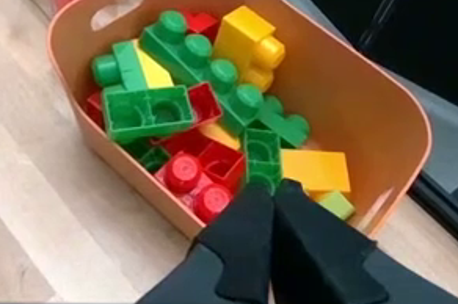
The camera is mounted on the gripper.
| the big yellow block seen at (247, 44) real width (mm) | 64 |
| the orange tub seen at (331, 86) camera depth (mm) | 440 |
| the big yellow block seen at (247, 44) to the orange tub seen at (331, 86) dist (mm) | 82 |
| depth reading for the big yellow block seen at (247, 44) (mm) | 439 |
